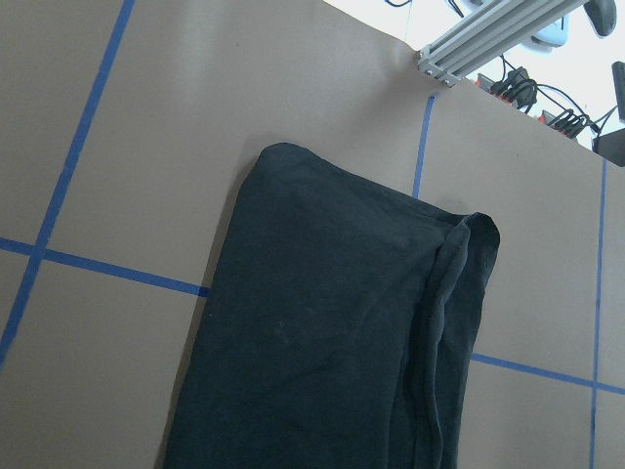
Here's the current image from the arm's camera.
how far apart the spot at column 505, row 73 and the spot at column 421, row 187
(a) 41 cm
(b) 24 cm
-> (a)
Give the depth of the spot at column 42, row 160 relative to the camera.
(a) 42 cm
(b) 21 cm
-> (a)
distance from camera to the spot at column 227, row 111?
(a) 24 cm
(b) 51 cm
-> (b)
